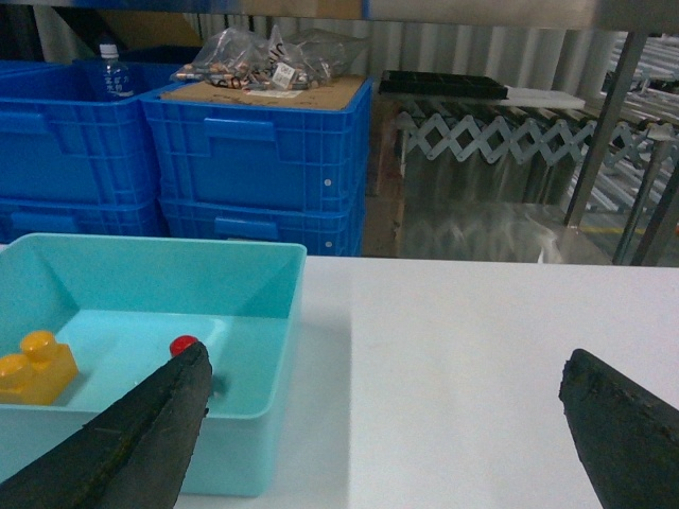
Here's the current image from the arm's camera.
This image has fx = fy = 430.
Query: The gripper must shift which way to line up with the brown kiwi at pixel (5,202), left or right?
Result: no brown kiwi visible
